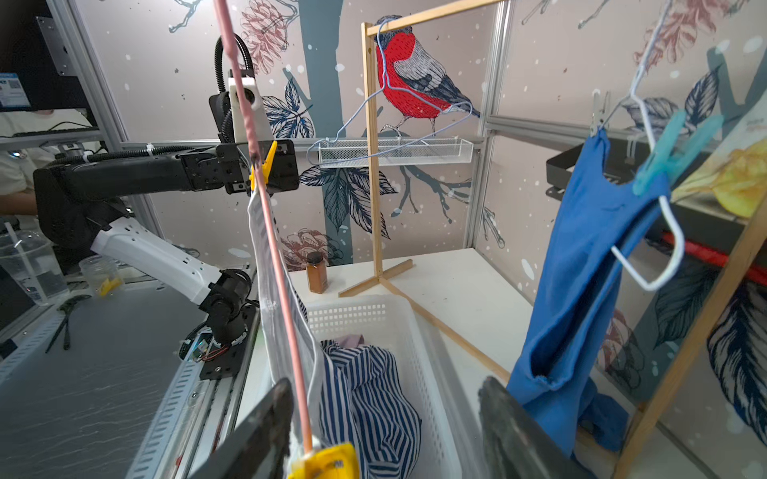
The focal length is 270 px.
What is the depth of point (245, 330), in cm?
62.0
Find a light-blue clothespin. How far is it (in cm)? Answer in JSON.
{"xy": [667, 163], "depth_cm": 18.4}
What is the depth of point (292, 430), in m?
0.084
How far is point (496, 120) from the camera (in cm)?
81.8
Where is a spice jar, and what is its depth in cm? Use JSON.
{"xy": [315, 263], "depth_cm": 73.5}
